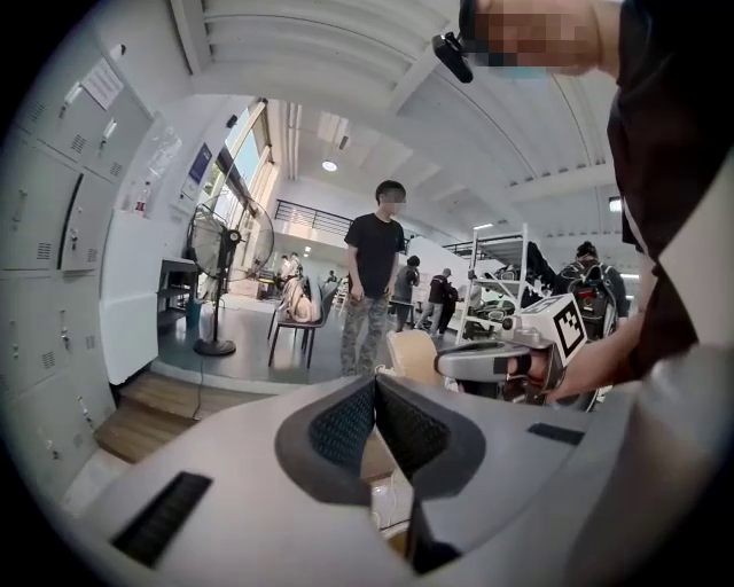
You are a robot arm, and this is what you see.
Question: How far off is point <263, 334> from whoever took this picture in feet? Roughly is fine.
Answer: 7 feet

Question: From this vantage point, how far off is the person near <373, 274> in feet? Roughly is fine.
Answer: 5 feet

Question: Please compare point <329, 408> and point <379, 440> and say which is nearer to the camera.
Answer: point <329, 408>

